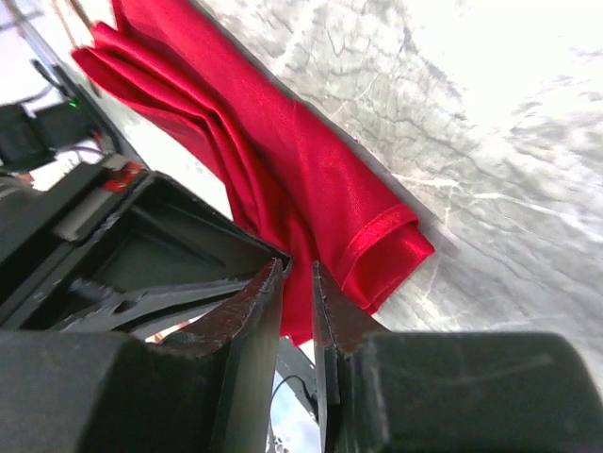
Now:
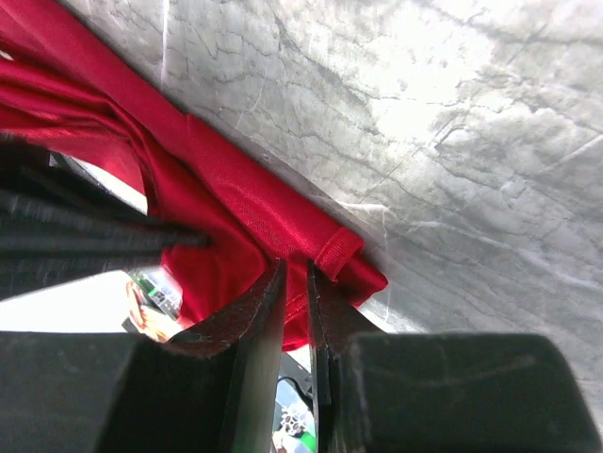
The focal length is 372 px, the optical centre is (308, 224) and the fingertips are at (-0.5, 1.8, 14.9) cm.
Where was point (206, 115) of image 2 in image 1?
[309, 102]
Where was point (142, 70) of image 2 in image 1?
[258, 62]
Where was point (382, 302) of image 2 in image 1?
[427, 276]
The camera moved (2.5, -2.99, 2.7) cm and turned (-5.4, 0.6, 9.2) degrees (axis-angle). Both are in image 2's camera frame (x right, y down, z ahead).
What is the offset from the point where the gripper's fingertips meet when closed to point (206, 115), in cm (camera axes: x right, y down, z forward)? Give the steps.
Same point in image 1: (309, 102)
Lens distortion: small
With the camera's turn undone = (309, 102) rotated by (5.4, -0.6, -9.2) degrees = (282, 64)
Shift in x = 282 - 206 = 76 px
Pixels from centre = 282 - 308 = -26 px
Depth = (focal length * move right - pixels from centre * move ahead) / shift = (372 * 2.5 - (-26) * 2.7) / 76 = (930 - (-70.2)) / 76 = 1000.2 / 76 = 13.2 cm
Right of the camera = (x - centre x) * depth / focal length = (206 - 308) * 13.2 / 372 = -3.6 cm
Down from the camera = (y - centre y) * depth / focal length = (115 - 224) * 13.2 / 372 = -3.9 cm
From the fingertips = (right, down, depth) - fingertips = (-3.6, -3.9, 13.2) - (-0.5, 1.8, 14.9) = (-3.1, -5.7, -1.7) cm
Between the fingers? no
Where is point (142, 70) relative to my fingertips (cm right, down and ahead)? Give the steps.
Same point in image 1: (258, 62)
Lens distortion: small
With the camera's turn undone = (258, 62) rotated by (5.4, -0.6, -9.2) degrees = (222, 29)
Shift in x = 222 - 142 = 80 px
Pixels from centre = 222 - 308 = -86 px
Depth = (focal length * move right - pixels from centre * move ahead) / shift = (372 * 2.5 - (-86) * 2.7) / 80 = (930 - (-232.2)) / 80 = 1162.2 / 80 = 14.5 cm
Right of the camera = (x - centre x) * depth / focal length = (142 - 308) * 14.5 / 372 = -6.5 cm
Down from the camera = (y - centre y) * depth / focal length = (70 - 224) * 14.5 / 372 = -6.0 cm
From the fingertips = (right, down, depth) - fingertips = (-6.5, -6.0, 14.5) - (-0.5, 1.8, 14.9) = (-6.0, -7.8, -0.4) cm
Between the fingers? no
